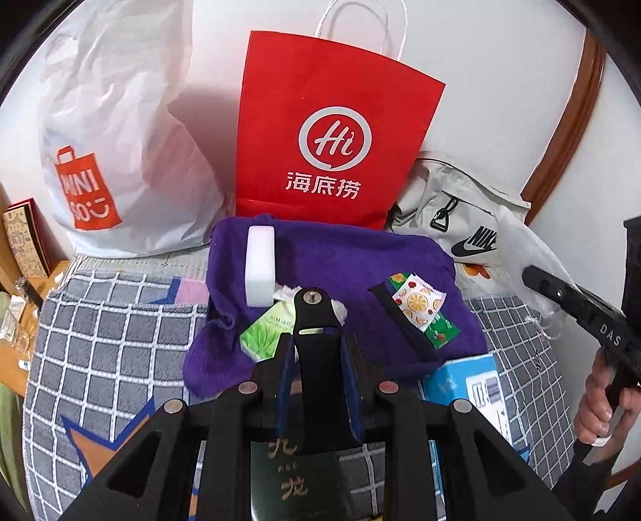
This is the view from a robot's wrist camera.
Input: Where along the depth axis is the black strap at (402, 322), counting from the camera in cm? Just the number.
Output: 30.6
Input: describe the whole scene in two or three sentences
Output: a black gripper is reaching over a bed or similar surface with a gray checked cover, where a folded towel holds a white block and a few small packets. shopping bags and a nike bag stand at the back against a white surface. a hand holding another black device comes in from the right, and some small items sit on a wooden surface at the left.
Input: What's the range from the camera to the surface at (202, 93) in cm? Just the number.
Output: 25.7
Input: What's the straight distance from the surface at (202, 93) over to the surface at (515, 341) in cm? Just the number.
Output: 67.6
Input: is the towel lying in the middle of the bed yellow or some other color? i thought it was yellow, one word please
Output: purple
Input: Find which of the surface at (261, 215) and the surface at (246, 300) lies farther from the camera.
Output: surface at (261, 215)
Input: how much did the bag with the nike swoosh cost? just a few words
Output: can't tell from the photo
